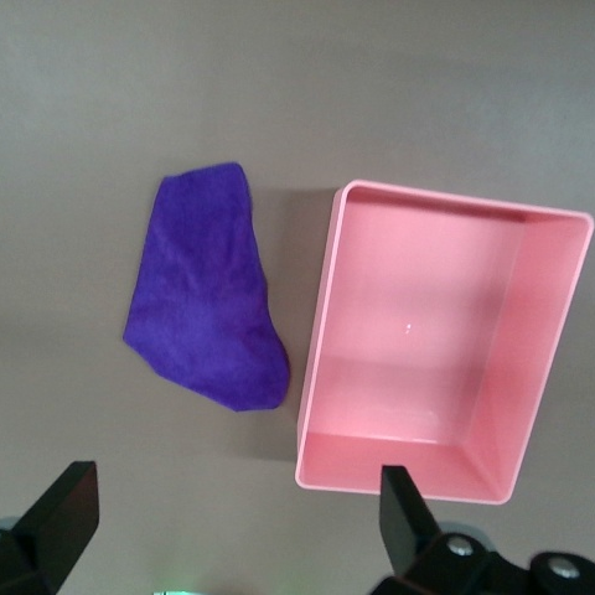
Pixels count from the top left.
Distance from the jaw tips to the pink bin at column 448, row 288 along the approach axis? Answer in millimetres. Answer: 393 mm
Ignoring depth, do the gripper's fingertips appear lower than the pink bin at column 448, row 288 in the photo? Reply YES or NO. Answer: YES
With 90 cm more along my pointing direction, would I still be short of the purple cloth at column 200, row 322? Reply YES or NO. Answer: NO
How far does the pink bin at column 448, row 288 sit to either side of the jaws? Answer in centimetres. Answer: 21.3 cm right
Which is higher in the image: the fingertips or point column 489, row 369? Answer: point column 489, row 369
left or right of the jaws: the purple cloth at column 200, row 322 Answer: left
